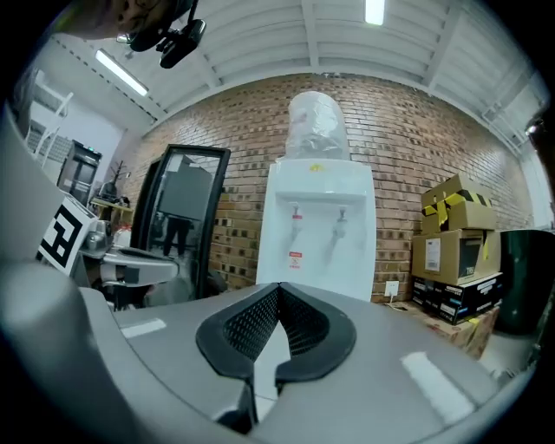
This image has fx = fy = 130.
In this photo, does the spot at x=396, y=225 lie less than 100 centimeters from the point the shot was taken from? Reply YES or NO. YES.
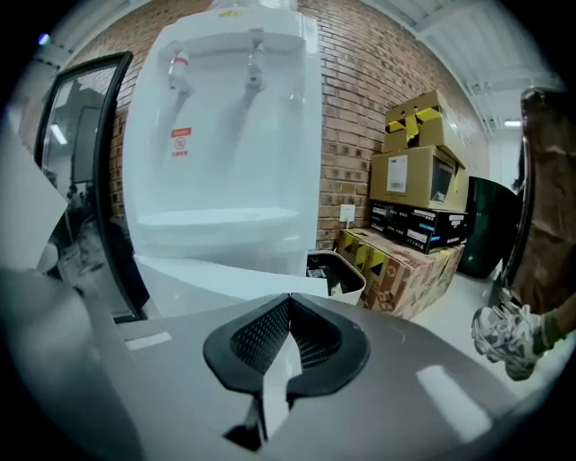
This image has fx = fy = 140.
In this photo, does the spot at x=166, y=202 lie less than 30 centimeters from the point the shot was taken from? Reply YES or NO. YES.
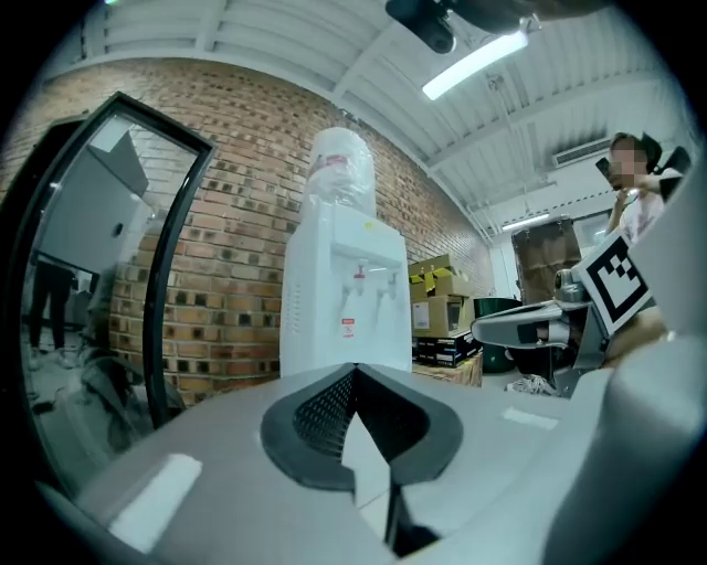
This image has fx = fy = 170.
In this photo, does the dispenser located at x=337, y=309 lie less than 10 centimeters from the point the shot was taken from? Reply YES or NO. NO.
